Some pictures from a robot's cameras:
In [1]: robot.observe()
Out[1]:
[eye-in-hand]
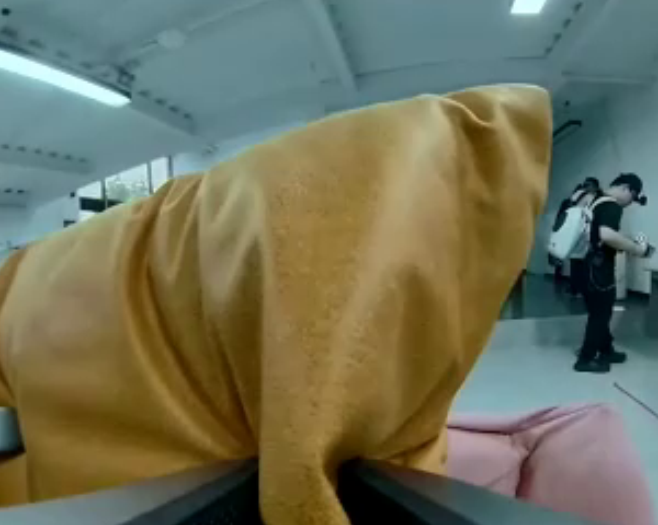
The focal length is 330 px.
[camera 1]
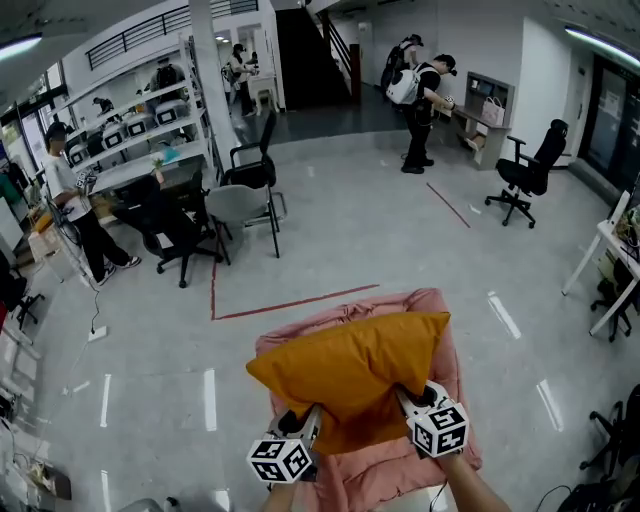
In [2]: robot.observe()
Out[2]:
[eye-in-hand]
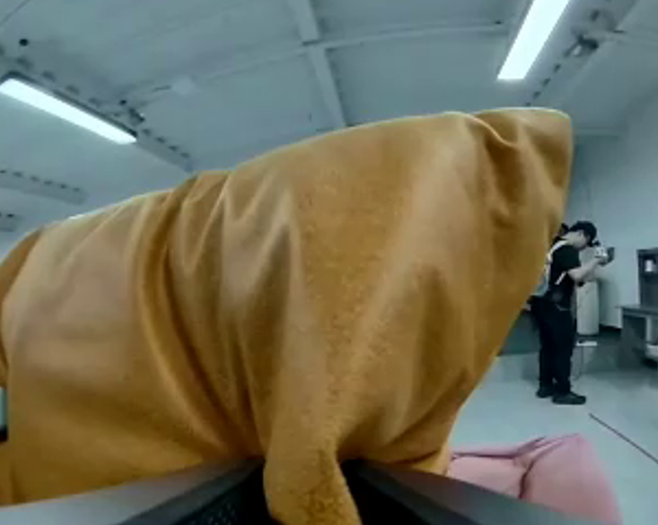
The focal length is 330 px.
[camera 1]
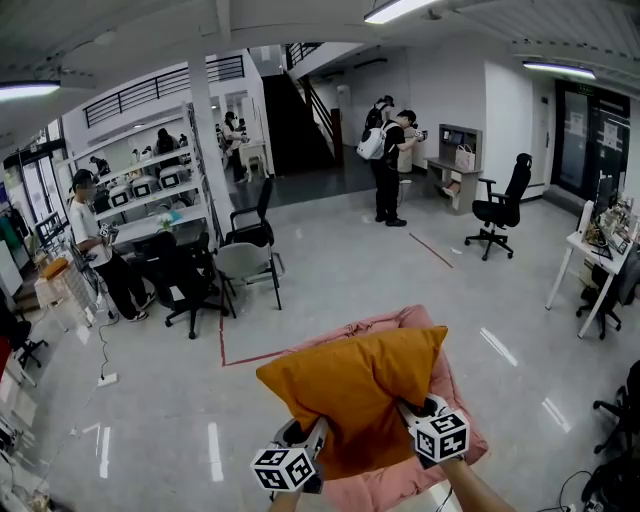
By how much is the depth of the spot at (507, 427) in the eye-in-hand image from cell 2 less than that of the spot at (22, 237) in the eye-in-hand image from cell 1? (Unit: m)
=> 1.95
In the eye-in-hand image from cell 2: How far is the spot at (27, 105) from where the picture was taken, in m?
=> 2.00
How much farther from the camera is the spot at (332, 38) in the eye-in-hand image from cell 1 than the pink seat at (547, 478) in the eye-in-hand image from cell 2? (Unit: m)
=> 1.84
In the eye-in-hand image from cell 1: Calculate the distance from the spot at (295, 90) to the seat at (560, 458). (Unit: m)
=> 3.70
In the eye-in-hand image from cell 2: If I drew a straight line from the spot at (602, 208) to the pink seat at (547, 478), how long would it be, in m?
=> 4.42
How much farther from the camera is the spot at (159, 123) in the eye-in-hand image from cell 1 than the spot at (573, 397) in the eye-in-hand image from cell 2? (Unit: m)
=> 0.70
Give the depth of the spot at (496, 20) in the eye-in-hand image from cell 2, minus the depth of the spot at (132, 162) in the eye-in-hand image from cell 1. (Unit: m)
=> -1.87
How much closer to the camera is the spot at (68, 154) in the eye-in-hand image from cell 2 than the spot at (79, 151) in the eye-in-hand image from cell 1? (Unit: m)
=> 0.62
